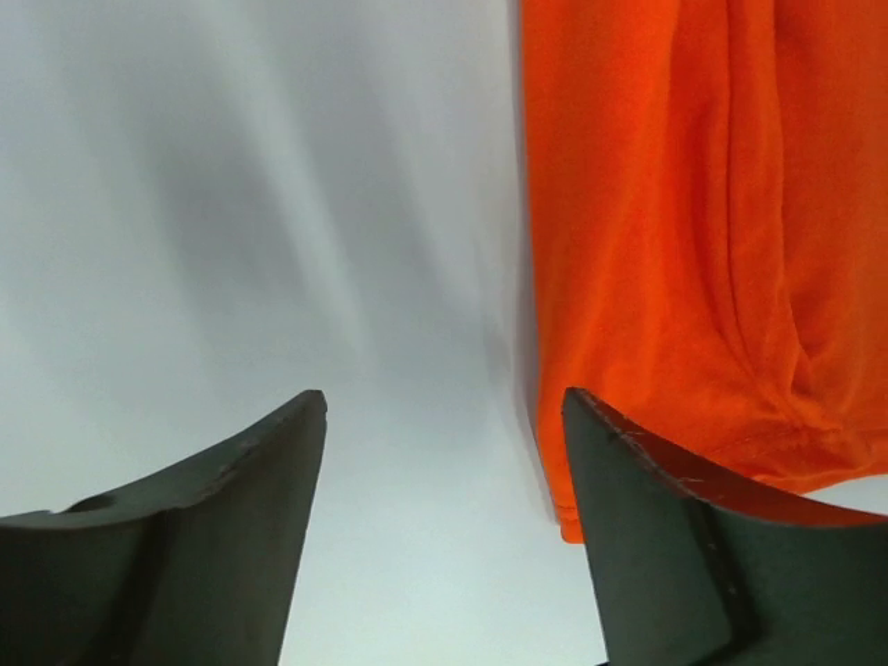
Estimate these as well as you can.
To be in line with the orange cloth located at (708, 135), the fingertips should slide eight centimetres to the right.
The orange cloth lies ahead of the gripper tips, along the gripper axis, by six centimetres.
